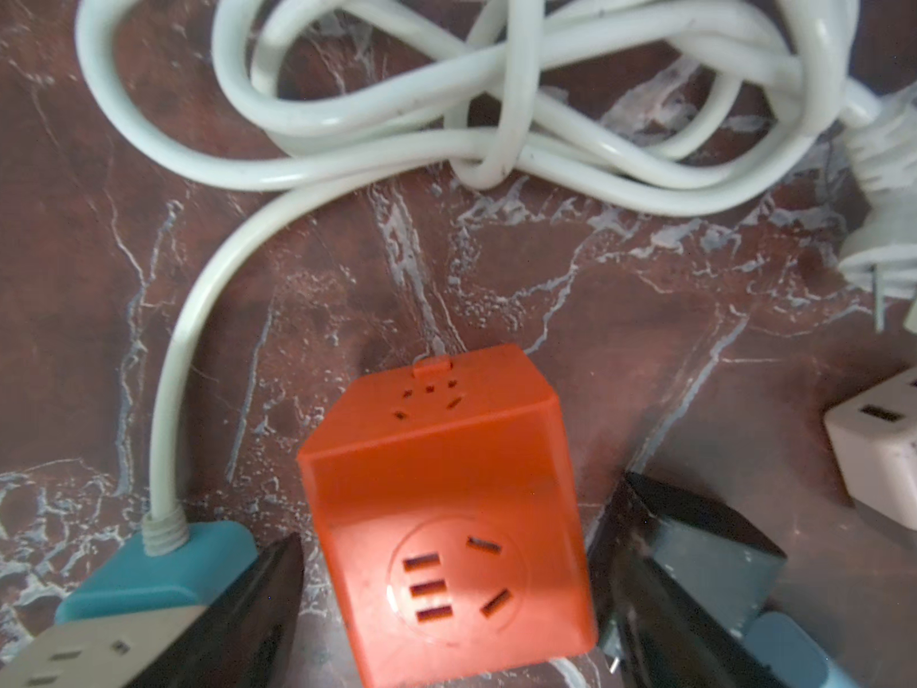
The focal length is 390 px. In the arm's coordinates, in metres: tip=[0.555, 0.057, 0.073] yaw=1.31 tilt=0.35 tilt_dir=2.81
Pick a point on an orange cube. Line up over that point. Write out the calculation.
Orange cube: at (445, 466)
Spot straight below the gripper: (453, 559)
Gap right in the picture ≈ -0.002 m
Gap up in the picture ≈ 0.025 m
Picture right, in the arm's axes = (cos(yaw), sin(yaw)) = (cos(1.31), sin(1.31)) = (0.258, 0.966)
Picture up, in the arm's axes = (-sin(yaw), cos(yaw)) = (-0.966, 0.258)
Move = gap right × picture right + gap up × picture up = -0.002 × (0.258, 0.966) + 0.025 × (-0.966, 0.258) = (-0.025, 0.005) m
Target = tip + move = (0.555, 0.057) + (-0.025, 0.005) = (0.530, 0.062) m
Length of the move = √((-0.025)² + 0.005²) = 0.025 m
Lined up already (within 0.02 m)? 0.025 ≥ 0.02, so no
